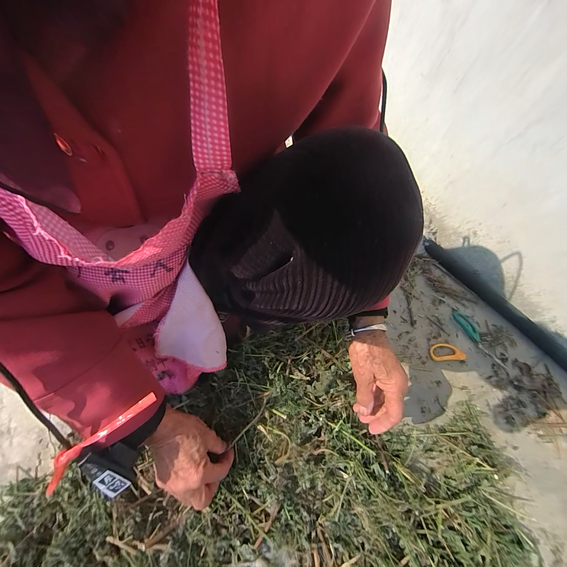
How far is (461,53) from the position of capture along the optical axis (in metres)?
0.501

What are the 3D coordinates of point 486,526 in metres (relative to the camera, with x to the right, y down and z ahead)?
(0.329, 0.393, 0.394)

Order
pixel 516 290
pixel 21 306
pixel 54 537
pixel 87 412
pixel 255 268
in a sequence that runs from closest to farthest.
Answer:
pixel 255 268
pixel 21 306
pixel 87 412
pixel 54 537
pixel 516 290

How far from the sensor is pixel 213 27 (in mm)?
96

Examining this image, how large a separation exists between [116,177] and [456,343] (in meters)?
0.710

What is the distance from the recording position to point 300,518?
0.386m

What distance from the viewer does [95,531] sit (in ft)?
1.138

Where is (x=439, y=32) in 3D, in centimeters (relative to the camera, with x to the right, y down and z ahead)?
(33.2, -53.3, 51.8)

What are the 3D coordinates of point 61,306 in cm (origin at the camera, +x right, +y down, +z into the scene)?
(-23.3, 2.4, 25.6)

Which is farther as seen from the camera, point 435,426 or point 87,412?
point 435,426

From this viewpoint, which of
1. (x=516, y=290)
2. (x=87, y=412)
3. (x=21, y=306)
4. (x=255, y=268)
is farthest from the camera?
(x=516, y=290)

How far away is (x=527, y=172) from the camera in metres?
0.489

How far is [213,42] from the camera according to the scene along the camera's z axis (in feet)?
0.330

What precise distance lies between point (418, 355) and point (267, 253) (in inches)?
21.86

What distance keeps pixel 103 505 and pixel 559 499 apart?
0.791 metres

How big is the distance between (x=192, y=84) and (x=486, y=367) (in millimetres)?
736

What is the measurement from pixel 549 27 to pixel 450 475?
0.785 meters

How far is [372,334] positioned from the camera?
0.330 m

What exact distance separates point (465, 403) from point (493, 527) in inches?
7.53

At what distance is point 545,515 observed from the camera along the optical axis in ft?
1.442

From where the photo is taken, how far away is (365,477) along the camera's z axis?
14.87 inches

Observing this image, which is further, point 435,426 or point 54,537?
point 435,426

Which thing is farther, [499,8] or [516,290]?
[516,290]
